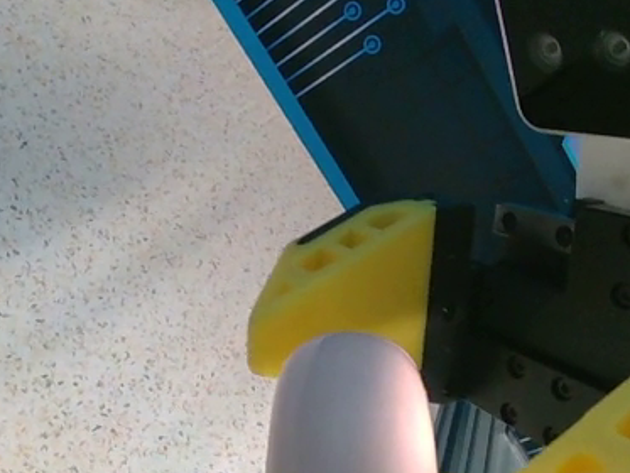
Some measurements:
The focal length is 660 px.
[INFO] pixel (90,54) z distance from camera: 43.1 centimetres.
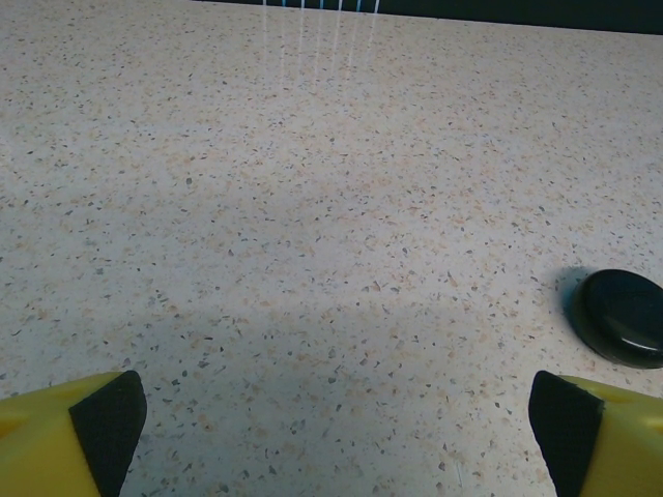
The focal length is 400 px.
[INFO] pixel (283,288) z distance from camera: 19.2 centimetres.
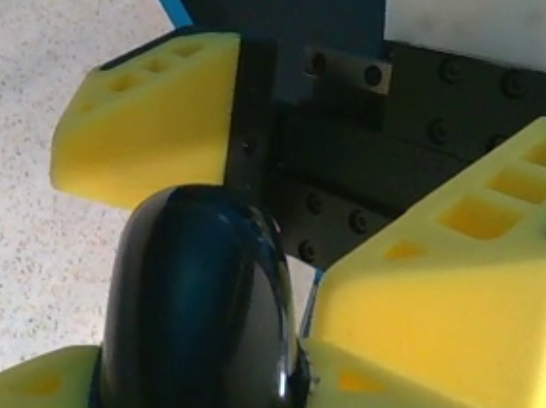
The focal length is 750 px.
[INFO] pixel (411,105) z distance from camera: 19.2 centimetres.
